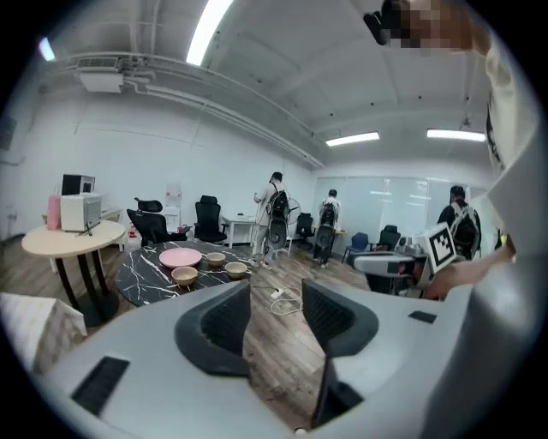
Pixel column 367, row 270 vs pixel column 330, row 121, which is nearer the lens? pixel column 367, row 270
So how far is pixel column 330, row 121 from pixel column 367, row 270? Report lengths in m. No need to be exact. 3.9
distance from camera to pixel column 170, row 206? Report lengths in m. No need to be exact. 1.9
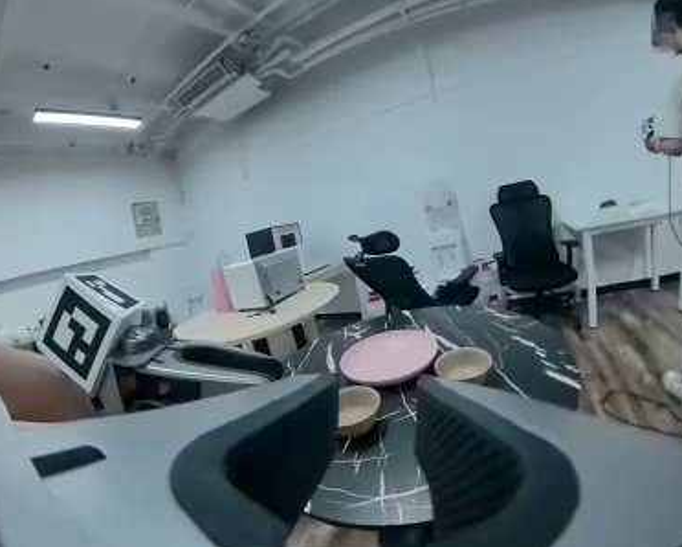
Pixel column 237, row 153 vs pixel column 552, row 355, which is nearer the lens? pixel column 552, row 355
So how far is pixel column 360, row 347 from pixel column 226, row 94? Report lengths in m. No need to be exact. 3.2
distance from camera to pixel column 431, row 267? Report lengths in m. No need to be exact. 2.3
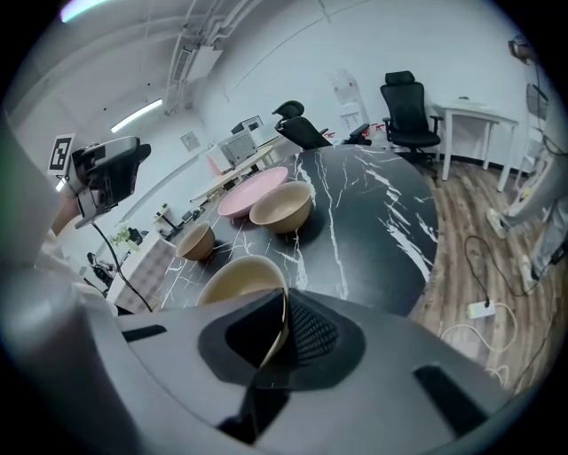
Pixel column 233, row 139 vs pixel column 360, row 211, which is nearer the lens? pixel column 360, row 211
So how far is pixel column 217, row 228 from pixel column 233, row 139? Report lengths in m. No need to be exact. 1.2
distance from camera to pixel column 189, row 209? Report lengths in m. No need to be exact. 3.8
